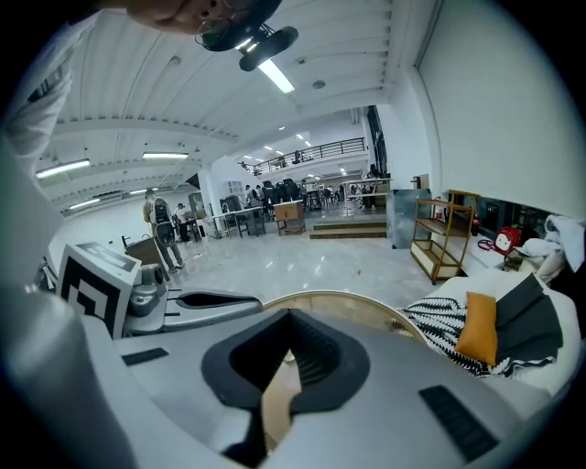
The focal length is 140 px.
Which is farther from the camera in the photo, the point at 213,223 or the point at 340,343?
the point at 213,223

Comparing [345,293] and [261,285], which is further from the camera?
[261,285]

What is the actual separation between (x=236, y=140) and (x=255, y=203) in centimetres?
183.8

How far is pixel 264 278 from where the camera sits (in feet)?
5.052

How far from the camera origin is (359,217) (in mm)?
2727

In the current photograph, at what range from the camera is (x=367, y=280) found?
116.3 centimetres

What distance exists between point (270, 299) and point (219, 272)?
108.2 centimetres

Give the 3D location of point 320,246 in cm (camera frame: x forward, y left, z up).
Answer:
(217.3, -42.4, -11.3)

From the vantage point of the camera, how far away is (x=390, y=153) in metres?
2.506

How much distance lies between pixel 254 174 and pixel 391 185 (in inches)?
175.81

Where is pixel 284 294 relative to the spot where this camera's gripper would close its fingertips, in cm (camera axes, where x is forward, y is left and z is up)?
(109.1, 7.3, -43.8)

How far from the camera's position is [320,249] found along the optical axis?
6.834 ft

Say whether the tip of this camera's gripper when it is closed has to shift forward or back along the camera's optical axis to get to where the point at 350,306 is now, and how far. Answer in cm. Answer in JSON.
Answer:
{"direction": "forward", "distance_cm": 35.5}

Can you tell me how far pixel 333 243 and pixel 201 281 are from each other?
2053mm

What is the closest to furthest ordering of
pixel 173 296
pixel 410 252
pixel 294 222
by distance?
pixel 173 296
pixel 410 252
pixel 294 222

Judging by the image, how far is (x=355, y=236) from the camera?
2.279 meters

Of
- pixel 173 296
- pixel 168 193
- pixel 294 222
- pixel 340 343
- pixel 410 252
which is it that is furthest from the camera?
pixel 168 193

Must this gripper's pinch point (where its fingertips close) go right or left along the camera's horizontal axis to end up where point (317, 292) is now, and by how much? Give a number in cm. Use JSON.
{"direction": "right", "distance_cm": 10.2}

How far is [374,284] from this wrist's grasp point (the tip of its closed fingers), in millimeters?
1273

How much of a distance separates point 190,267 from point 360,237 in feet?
10.066

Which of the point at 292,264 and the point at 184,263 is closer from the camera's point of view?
the point at 292,264

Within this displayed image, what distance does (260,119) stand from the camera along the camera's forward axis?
2.525m

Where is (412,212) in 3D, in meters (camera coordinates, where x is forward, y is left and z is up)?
(1.391, -1.472, 0.332)

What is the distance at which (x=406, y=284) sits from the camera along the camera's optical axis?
3.180 ft

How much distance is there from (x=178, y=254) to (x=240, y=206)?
249.1cm

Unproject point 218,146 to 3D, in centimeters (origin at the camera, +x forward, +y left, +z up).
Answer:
(308.6, 203.1, 254.6)

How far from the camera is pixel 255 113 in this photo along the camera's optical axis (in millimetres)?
2254
